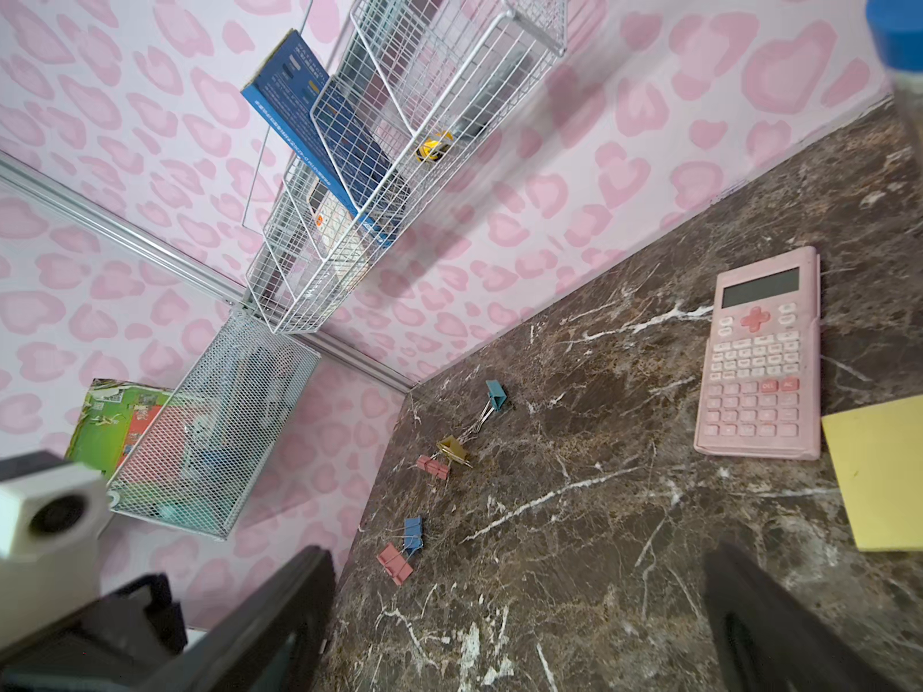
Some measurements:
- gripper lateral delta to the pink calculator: 18 cm to the right.
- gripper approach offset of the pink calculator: 19 cm.
